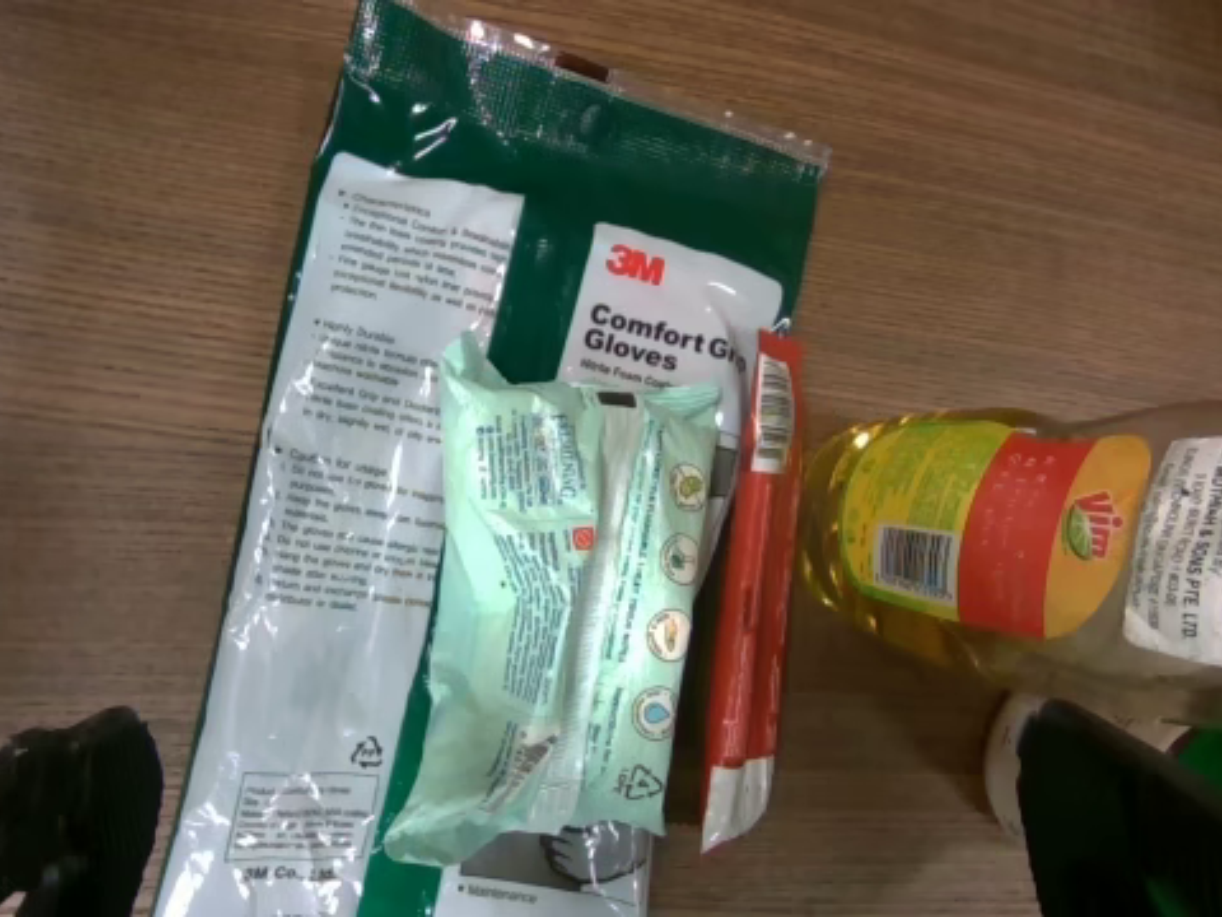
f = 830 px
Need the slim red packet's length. around 14.2 cm
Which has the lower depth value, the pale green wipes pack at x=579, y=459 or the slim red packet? The pale green wipes pack sits closer.
